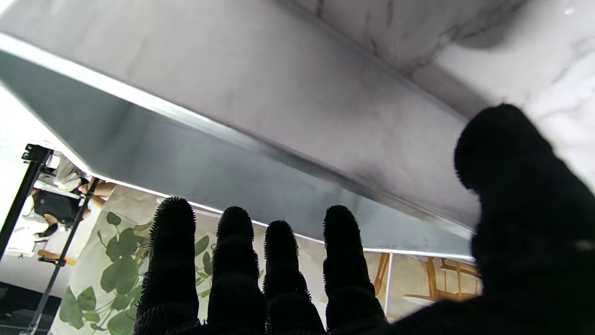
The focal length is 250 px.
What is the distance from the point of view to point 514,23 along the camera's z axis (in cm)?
9.0

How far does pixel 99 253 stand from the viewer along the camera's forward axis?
1.888 ft

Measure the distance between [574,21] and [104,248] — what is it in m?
0.760

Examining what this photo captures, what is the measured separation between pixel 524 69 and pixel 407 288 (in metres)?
0.721

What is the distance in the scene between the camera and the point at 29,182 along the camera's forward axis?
0.512m

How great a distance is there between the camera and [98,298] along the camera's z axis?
0.543 metres

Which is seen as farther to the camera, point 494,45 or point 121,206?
point 121,206

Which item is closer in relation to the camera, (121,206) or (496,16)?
(496,16)

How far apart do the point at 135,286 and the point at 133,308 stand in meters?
0.043

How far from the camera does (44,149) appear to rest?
0.505 m

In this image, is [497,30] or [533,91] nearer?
[497,30]

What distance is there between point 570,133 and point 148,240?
0.708 meters

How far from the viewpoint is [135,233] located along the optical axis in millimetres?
607

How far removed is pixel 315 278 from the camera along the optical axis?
2.128ft

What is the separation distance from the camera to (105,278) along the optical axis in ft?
1.839

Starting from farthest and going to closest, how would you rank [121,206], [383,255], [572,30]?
[383,255] > [121,206] > [572,30]

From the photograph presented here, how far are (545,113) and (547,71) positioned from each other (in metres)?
0.031

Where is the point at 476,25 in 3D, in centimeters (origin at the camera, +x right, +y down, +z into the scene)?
(6.9, -5.4, 9.3)

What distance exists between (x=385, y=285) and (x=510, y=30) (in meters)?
0.707

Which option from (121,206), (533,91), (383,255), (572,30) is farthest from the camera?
(383,255)

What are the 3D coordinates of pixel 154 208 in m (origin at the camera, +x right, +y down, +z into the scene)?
(-0.345, 0.097, 0.637)

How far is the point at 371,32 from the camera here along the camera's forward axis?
0.106 meters

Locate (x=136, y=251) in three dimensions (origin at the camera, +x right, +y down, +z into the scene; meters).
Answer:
(-0.364, 0.191, 0.594)
